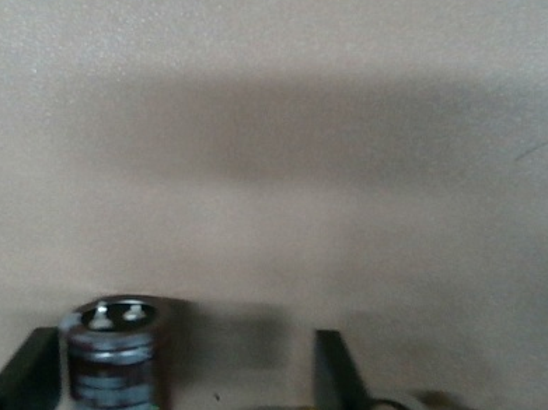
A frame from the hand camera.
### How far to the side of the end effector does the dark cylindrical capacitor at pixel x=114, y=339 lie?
Probably 0.7 inches to the left.

